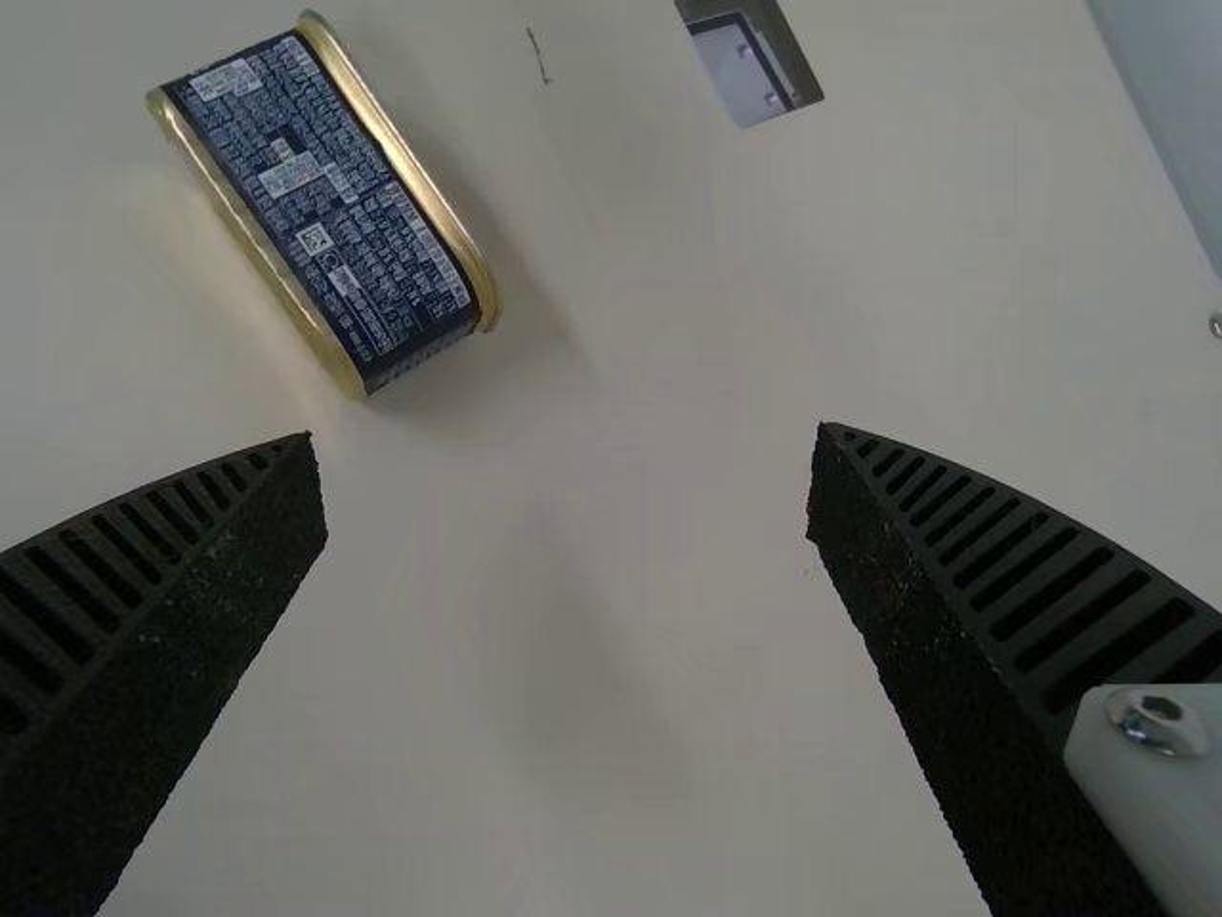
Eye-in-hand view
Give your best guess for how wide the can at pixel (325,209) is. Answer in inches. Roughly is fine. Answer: 2 inches.
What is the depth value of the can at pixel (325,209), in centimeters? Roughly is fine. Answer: 20 centimeters.
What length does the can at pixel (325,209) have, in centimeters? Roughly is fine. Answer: 9 centimeters.
